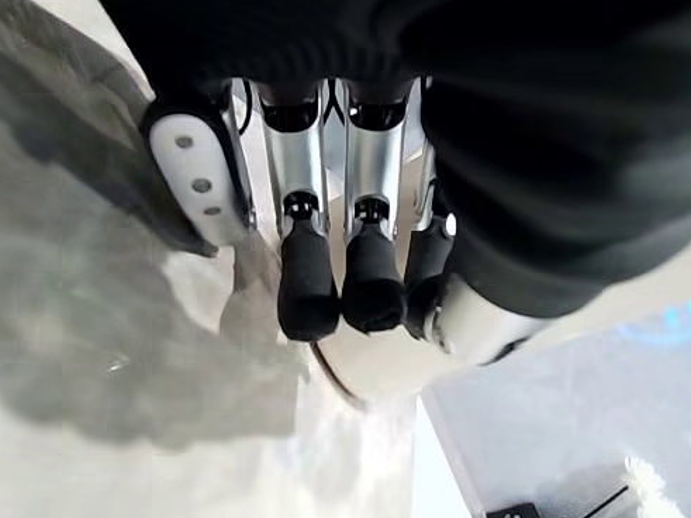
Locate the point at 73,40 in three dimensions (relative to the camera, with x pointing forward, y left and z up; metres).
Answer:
(0.123, 0.074, 0.059)

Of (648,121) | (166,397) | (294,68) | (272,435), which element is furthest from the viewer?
(272,435)

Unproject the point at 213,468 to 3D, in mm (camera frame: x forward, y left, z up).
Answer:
(99, 30, -48)

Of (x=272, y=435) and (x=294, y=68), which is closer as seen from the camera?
(x=294, y=68)

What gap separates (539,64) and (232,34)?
44mm

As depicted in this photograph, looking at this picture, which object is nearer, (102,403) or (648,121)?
(648,121)

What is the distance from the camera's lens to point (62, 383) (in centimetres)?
7.5

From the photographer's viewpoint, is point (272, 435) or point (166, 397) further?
point (272, 435)

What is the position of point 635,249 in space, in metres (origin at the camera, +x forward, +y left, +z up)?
(0.061, -0.040, 0.001)

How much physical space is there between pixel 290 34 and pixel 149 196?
72mm

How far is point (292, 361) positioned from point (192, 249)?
56mm

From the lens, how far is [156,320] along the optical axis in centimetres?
10.3

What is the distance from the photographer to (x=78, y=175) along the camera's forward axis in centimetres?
9.8

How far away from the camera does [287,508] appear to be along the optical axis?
0.119m

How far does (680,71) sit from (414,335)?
0.101m

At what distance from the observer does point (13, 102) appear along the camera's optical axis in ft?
0.303

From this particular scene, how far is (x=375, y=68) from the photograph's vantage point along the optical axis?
0.233 feet

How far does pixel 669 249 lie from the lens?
6.2 cm

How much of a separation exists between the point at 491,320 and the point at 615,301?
10.3 centimetres

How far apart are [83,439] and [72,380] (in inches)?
0.41

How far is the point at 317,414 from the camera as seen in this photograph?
15.9cm

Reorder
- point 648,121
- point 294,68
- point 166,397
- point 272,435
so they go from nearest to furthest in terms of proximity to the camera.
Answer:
point 648,121 → point 294,68 → point 166,397 → point 272,435

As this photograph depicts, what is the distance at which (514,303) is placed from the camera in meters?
0.083
